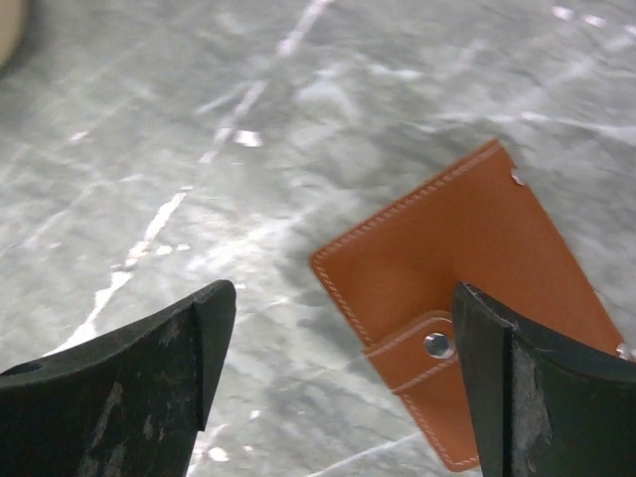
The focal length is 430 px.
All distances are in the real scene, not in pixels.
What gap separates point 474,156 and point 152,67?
5.12 inches

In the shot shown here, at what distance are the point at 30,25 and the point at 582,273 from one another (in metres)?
0.239

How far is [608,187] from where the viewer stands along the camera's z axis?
14.5 cm

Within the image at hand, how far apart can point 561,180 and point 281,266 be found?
0.112 meters

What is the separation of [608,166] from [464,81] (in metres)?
0.060

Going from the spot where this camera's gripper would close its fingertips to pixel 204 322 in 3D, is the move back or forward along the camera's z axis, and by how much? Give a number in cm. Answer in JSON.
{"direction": "back", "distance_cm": 2.4}

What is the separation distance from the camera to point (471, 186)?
0.489 feet

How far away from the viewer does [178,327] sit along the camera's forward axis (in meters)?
0.109

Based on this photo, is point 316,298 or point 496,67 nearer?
point 496,67

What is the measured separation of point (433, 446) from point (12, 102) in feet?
0.741

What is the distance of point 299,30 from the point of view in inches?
6.34

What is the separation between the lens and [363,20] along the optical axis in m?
0.155

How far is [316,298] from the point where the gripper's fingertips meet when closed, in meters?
0.031

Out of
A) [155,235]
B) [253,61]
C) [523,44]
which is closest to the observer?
[523,44]

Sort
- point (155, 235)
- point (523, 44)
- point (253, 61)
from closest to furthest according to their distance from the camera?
point (523, 44) → point (253, 61) → point (155, 235)

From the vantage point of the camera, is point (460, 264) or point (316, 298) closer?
point (460, 264)

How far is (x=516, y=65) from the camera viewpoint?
146 millimetres

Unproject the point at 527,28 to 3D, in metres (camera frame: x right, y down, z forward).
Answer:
(0.073, -0.073, 0.143)

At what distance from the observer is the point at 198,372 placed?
0.394 feet

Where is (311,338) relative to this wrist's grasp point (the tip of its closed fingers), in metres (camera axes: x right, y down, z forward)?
(-0.011, 0.024, 0.032)

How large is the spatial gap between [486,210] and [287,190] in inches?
3.00

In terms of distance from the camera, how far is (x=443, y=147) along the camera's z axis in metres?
0.156

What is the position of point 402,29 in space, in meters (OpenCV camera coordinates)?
(0.031, -0.075, 0.152)

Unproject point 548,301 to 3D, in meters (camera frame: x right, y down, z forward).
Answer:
(0.084, 0.023, 0.150)

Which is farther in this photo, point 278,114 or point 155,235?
point 155,235

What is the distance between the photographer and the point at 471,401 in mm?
119

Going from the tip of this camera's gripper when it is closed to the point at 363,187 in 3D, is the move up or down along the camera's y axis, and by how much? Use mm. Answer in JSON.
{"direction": "up", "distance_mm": 38}
